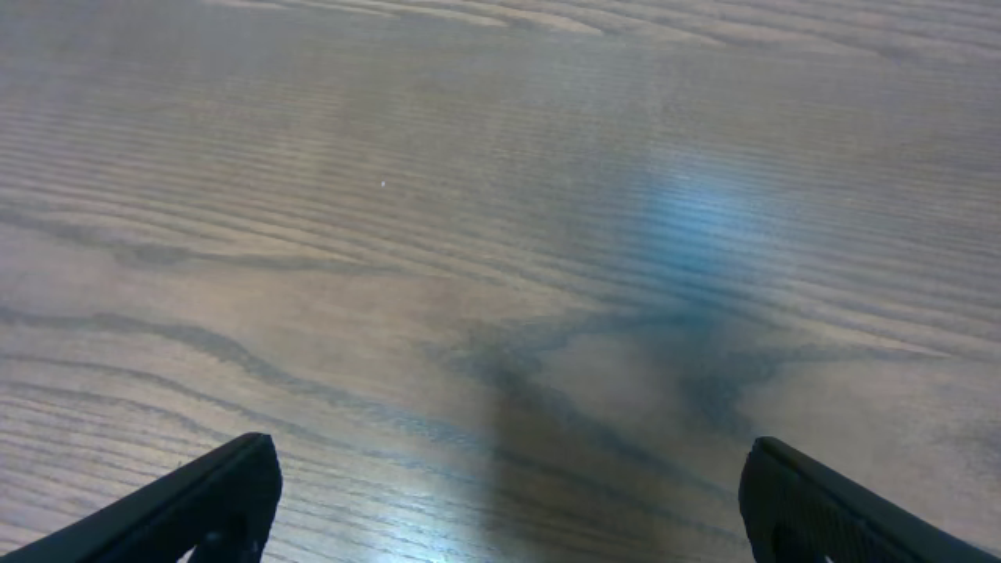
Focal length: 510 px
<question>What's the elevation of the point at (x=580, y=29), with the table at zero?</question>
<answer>0.0 centimeters</answer>
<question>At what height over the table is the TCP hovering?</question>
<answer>12.3 centimeters</answer>
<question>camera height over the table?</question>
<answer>22.4 centimeters</answer>
